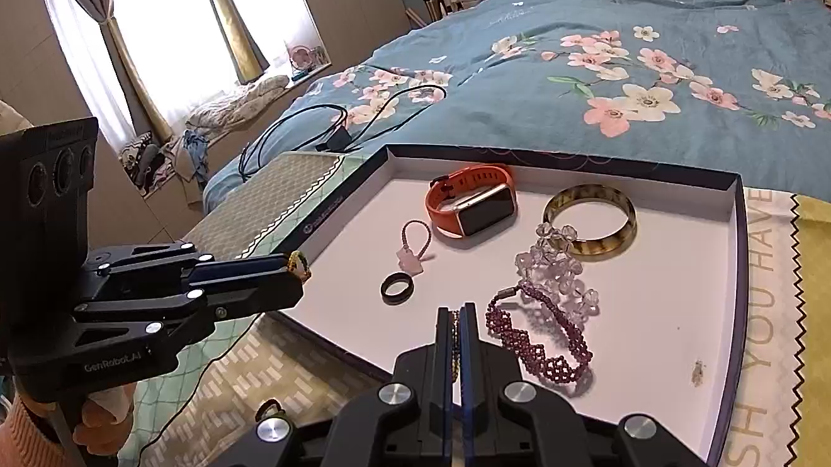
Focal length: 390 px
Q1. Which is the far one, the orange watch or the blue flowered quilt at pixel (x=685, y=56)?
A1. My answer is the blue flowered quilt.

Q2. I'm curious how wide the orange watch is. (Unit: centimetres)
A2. I'd put it at 6.3 cm.

